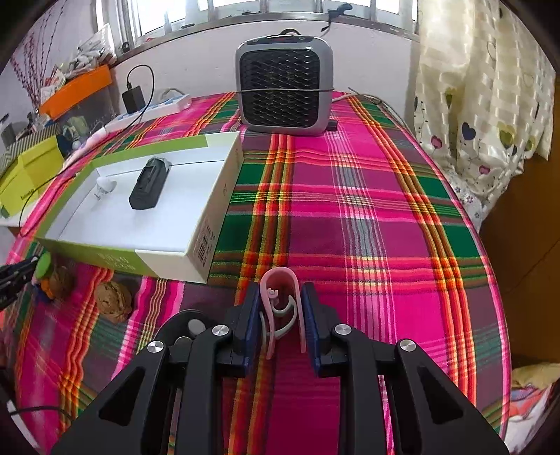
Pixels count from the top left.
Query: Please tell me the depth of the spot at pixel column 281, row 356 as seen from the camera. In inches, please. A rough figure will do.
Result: 4
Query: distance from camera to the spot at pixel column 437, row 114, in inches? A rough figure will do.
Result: 16
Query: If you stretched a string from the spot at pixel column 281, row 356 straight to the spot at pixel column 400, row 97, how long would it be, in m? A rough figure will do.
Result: 0.66
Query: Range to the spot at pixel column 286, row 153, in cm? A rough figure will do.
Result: 23
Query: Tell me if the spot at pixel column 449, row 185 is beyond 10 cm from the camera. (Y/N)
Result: Y
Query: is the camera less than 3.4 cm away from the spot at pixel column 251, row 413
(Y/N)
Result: N
